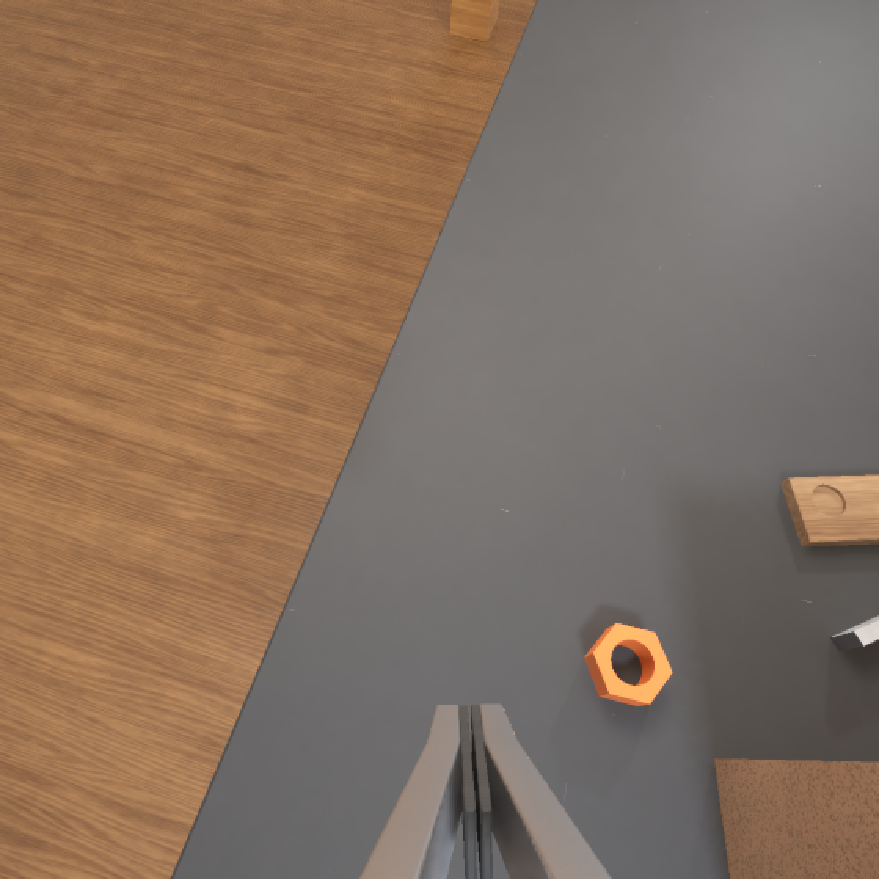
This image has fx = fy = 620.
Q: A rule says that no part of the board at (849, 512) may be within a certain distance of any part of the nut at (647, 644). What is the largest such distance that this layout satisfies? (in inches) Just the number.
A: 5.0
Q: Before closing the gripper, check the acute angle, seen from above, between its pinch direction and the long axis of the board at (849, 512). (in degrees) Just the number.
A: 3
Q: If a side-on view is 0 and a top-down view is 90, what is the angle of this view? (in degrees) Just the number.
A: 63
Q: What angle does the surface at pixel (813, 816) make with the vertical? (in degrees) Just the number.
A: 0
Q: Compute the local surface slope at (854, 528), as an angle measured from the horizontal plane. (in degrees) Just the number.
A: 0
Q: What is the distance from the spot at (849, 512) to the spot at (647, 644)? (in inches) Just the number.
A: 6.8
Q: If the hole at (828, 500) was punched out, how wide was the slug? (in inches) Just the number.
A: 0.9
